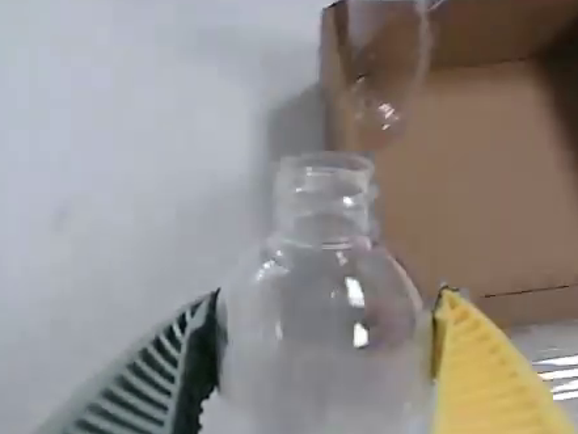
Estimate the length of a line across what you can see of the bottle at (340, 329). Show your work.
Real span ~ 3.8 cm
Edges: (220, 329), (430, 329)
Apparent span = 430 - 220 = 210 px
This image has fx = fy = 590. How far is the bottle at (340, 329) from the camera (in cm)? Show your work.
Distance from the camera = focal length * real span / apparent span = 590 * 3.8 / 210 = 10.7 cm
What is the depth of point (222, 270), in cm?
28.0
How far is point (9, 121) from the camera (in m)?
0.32
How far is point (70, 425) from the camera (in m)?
0.08
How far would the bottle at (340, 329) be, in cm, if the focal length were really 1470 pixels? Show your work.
Distance from the camera = focal length * real span / apparent span = 1470 * 3.8 / 210 = 26.6 cm
